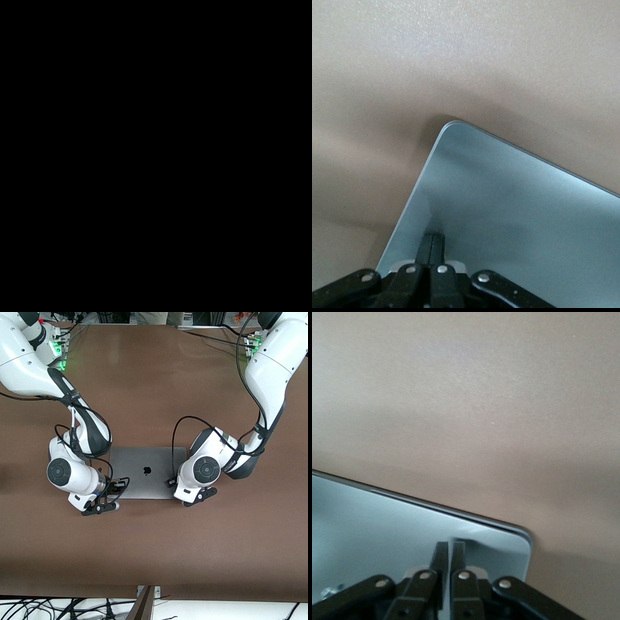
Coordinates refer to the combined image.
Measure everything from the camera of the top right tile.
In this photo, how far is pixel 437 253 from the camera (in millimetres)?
134

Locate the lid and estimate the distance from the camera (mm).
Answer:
[530, 212], 158 mm

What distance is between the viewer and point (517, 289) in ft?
0.339

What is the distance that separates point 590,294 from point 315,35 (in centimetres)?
24.2

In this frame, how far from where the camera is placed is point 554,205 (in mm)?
158

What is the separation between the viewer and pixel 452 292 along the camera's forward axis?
0.093 metres

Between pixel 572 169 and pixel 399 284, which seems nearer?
pixel 399 284

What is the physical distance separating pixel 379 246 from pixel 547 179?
11.9cm

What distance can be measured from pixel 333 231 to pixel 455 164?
9.6 centimetres

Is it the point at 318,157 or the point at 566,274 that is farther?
the point at 566,274

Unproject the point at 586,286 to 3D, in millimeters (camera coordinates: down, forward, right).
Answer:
(95, 182, 86)

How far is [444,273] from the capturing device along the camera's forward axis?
0.113 m

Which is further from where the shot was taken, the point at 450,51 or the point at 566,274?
the point at 566,274

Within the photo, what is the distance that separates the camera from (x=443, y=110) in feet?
0.456

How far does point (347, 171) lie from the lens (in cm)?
14.6

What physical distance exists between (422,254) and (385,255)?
0.044m

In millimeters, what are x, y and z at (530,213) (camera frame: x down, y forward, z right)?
(38, 158, 40)

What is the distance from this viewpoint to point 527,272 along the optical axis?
174 millimetres
